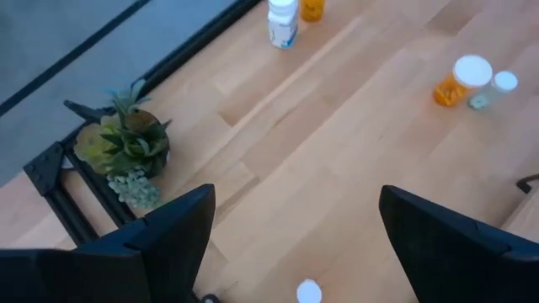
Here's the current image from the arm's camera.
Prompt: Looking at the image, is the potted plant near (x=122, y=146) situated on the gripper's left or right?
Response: Hmm, left.

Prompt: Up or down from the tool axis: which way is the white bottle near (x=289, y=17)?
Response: To aim directly at the white bottle near (x=289, y=17), the end effector must shift, in its own frame, up.

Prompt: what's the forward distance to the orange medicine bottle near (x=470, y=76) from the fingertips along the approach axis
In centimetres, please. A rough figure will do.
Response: 26 centimetres along the approach axis.

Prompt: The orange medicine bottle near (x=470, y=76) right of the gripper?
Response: yes

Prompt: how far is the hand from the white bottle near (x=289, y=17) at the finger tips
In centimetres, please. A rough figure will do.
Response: Roughly 37 centimetres.

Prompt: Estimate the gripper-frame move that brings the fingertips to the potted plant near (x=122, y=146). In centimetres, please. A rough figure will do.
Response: In the end effector's own frame, reaching the potted plant near (x=122, y=146) takes a move of 19 centimetres to the left, 5 centimetres down and 21 centimetres forward.

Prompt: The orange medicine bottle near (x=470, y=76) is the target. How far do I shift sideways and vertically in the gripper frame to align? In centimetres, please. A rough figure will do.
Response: Shift 24 centimetres to the right and 3 centimetres up.

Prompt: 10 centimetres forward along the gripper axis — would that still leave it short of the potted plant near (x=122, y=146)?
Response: yes

